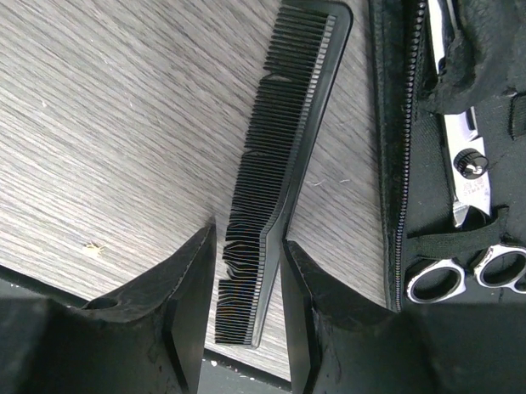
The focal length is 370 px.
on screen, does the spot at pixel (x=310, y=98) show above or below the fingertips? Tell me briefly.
The spot at pixel (x=310, y=98) appears above the fingertips in the 2D image.

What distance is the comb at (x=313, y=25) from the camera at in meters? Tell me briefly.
From the lens, the comb at (x=313, y=25) is about 0.102 metres away.

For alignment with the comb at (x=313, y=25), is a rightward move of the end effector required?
yes

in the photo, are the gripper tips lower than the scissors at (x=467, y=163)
Yes.

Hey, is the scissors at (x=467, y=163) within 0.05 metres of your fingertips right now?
no

